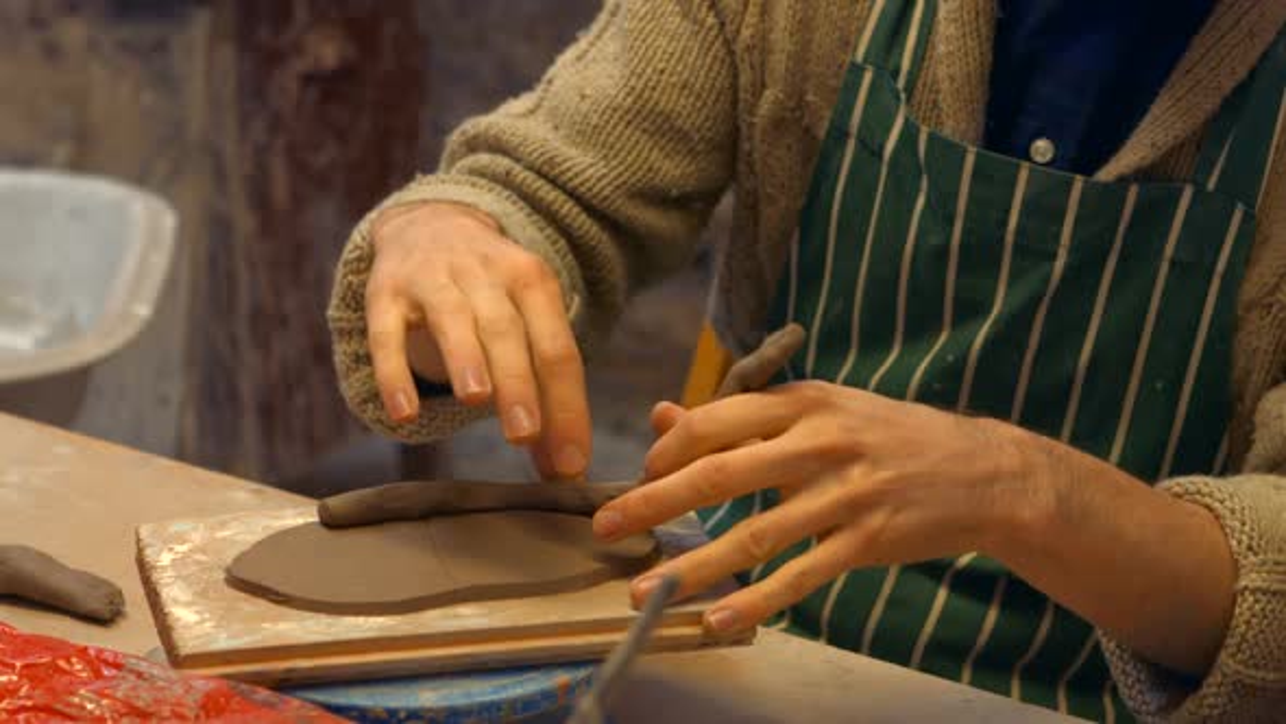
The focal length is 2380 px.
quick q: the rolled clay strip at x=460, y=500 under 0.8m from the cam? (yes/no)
no
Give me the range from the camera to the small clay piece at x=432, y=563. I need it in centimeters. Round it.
112cm
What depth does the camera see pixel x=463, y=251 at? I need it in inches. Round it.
49in
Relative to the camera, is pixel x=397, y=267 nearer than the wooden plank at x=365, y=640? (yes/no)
no
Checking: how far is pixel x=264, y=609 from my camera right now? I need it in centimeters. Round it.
108cm
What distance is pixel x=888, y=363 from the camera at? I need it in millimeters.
1381mm
